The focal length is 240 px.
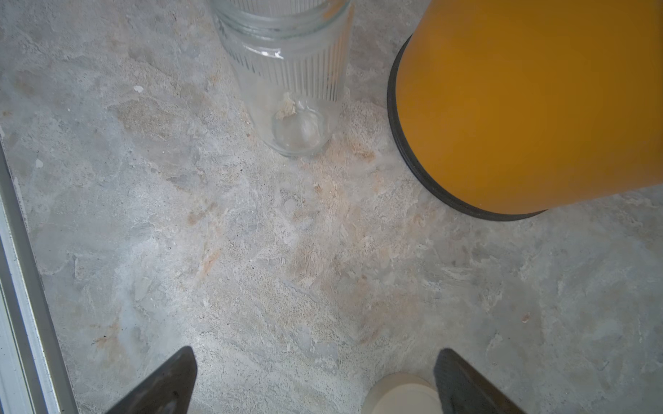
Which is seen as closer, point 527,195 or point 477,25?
point 477,25

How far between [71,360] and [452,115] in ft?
1.22

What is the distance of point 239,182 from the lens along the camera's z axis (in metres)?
0.24

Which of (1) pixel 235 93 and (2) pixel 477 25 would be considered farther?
(1) pixel 235 93

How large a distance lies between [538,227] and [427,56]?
0.710ft

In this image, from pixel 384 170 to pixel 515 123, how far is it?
0.12 metres

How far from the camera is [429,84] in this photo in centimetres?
21.2

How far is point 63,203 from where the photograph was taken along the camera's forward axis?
0.693ft

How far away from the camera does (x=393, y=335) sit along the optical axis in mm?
234

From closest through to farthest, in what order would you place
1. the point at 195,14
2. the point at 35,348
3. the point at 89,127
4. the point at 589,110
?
the point at 589,110 → the point at 35,348 → the point at 89,127 → the point at 195,14

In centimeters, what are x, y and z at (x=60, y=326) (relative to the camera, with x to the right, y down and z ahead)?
(-23.7, 9.7, 19.1)

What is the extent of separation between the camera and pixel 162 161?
0.23 meters

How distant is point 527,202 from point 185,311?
32.4 cm

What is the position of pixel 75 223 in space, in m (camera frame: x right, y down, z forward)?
(-0.238, 0.014, 0.209)

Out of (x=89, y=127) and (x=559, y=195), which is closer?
(x=559, y=195)

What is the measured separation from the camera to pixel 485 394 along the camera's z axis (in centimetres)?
7.1

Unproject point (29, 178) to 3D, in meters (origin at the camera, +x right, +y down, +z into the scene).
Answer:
(-0.285, -0.026, 0.211)

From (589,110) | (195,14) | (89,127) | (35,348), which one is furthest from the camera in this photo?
(195,14)

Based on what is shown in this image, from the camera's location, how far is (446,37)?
18.5cm

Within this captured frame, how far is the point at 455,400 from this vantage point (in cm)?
8.1

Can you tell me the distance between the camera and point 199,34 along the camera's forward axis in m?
0.27

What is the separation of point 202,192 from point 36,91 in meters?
0.19

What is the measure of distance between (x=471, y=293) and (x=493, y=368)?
2.68 inches
